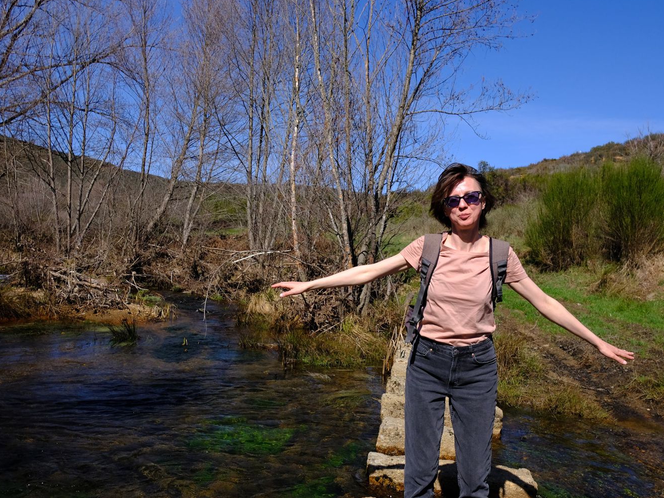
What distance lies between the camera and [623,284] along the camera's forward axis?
13.4m

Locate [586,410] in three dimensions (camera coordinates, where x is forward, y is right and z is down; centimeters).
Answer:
(647, 296, 188)

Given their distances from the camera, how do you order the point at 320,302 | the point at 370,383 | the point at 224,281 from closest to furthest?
the point at 370,383
the point at 320,302
the point at 224,281

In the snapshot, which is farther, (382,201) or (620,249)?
(620,249)

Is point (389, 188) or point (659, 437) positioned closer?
point (659, 437)

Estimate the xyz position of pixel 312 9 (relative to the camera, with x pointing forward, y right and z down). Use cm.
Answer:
(1201, -41, -503)

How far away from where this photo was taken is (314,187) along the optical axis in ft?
38.9

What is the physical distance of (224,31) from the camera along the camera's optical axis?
19.7 metres

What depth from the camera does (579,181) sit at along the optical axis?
1757cm

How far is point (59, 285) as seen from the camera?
1308 cm

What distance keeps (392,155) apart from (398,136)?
40 cm

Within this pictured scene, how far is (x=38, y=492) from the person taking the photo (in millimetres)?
4304

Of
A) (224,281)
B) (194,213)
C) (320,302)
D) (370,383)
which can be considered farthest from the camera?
(194,213)

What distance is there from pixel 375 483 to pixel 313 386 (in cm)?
341

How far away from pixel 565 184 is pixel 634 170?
247 centimetres

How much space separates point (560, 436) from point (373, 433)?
6.52ft

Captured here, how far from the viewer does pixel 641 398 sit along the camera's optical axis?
6.98 m

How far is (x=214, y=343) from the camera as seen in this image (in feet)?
34.4

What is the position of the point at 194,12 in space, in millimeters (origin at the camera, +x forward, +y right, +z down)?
(20985, -5043, -8660)

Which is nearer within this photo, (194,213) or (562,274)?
(562,274)

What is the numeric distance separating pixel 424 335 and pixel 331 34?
1001 centimetres

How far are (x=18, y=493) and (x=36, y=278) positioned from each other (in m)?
9.87

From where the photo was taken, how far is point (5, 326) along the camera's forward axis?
35.9 ft
